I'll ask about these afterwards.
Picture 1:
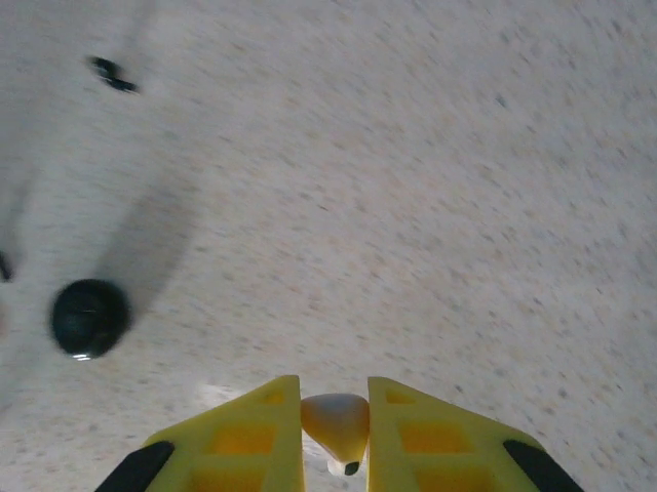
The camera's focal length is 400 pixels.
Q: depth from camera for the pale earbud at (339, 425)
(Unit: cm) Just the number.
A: 8.2
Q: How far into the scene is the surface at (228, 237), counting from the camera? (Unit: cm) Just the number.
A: 23.4
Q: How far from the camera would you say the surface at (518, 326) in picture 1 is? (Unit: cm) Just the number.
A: 19.1
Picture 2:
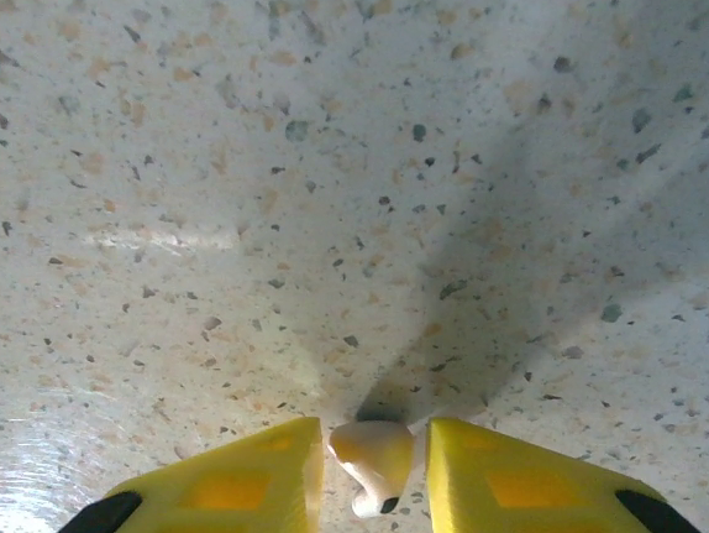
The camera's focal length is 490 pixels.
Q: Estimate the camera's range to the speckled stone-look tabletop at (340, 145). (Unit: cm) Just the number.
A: 7.1
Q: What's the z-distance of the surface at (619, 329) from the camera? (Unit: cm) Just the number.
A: 8.5
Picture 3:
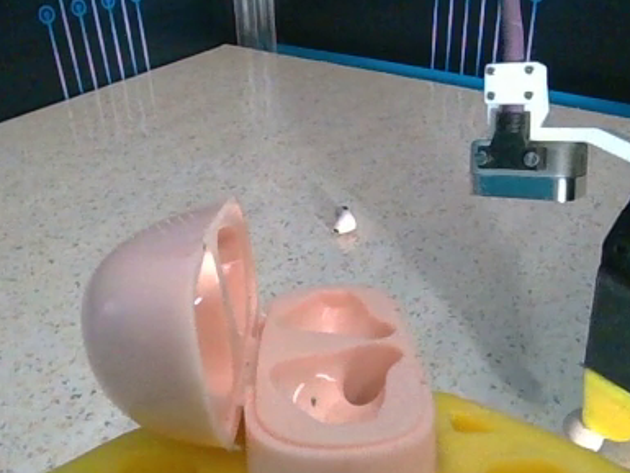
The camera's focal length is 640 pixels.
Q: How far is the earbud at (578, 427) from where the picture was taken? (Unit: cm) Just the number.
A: 25.5
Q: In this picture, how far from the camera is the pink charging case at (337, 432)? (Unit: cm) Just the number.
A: 6.2
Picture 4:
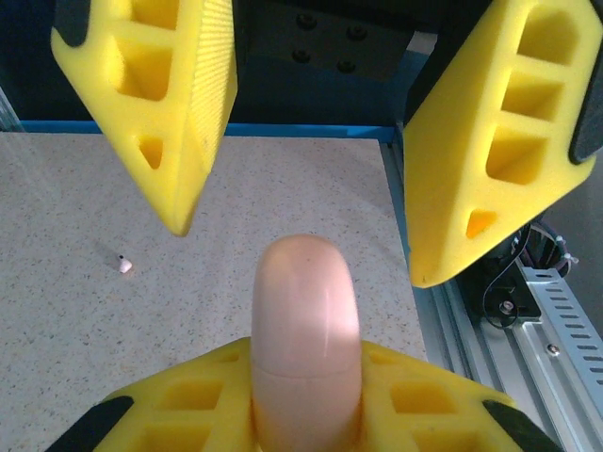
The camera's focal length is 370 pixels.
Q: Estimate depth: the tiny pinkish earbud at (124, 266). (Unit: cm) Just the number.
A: 40.2
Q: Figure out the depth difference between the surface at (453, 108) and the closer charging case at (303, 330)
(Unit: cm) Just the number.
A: 2.0
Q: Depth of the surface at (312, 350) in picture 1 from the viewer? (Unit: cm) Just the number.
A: 21.8
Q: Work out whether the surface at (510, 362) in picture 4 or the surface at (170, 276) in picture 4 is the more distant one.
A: surface at (170, 276) in picture 4
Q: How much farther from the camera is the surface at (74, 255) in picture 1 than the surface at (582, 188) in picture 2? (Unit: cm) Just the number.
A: 19.2
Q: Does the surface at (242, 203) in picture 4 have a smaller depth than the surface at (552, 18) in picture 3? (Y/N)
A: Y
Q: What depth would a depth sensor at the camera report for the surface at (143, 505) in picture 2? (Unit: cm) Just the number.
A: 6.2
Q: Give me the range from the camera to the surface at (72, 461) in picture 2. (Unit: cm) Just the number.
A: 11.4
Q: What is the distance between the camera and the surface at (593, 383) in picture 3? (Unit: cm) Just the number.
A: 22.6
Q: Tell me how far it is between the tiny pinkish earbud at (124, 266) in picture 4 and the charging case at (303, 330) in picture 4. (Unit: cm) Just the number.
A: 39.6
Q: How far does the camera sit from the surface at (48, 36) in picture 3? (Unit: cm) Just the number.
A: 62.3
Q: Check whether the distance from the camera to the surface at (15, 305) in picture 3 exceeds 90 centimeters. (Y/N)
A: N
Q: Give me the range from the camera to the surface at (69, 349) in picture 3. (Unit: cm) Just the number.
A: 33.1
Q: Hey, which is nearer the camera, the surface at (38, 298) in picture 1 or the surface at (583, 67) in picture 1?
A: surface at (583, 67) in picture 1
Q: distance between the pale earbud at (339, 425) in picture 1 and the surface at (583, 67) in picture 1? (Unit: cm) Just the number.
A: 20.1
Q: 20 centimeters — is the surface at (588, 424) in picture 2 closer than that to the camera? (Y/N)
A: Y
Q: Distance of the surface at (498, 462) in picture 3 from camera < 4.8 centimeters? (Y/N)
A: N
